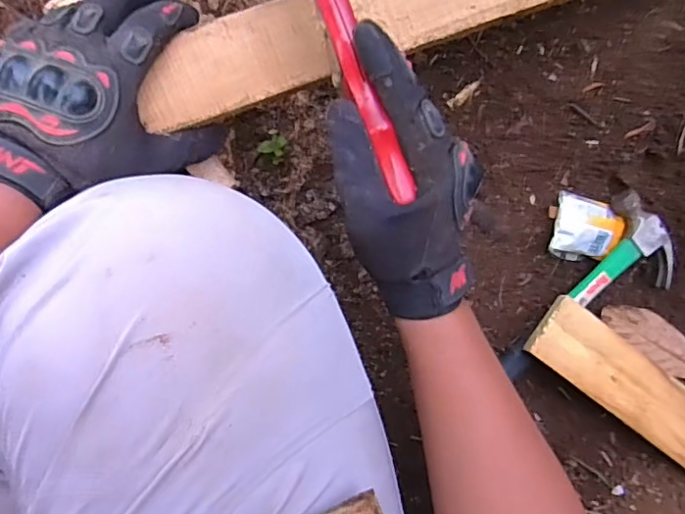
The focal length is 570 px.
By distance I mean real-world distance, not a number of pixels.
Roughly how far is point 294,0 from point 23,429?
32.2cm

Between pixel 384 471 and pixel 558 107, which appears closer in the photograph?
pixel 384 471

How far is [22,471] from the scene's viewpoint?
295mm

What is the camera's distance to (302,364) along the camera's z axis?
0.30 m

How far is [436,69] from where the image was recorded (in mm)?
513

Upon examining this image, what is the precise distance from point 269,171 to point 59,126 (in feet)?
0.61

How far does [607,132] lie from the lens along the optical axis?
527 mm

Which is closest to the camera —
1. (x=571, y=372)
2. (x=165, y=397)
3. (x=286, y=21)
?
(x=165, y=397)

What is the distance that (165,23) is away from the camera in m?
0.40

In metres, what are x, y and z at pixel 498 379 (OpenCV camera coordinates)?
(0.110, 0.086, 0.388)

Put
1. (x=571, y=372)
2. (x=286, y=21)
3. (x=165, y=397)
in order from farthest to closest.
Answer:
(x=571, y=372)
(x=286, y=21)
(x=165, y=397)

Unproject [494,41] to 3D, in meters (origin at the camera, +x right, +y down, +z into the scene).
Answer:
(0.136, -0.191, 0.506)

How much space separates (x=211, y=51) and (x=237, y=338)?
0.23 m

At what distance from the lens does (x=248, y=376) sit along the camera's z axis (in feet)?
0.94

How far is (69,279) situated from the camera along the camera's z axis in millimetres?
284

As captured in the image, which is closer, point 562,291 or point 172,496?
point 172,496

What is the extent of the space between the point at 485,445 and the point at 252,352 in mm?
186

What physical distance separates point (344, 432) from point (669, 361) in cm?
36.8

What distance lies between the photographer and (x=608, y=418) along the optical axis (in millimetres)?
521

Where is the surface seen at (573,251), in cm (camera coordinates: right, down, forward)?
(21.7, -0.5, 51.8)

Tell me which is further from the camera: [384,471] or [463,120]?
[463,120]

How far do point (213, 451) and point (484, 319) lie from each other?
0.31 metres

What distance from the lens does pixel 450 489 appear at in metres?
0.38
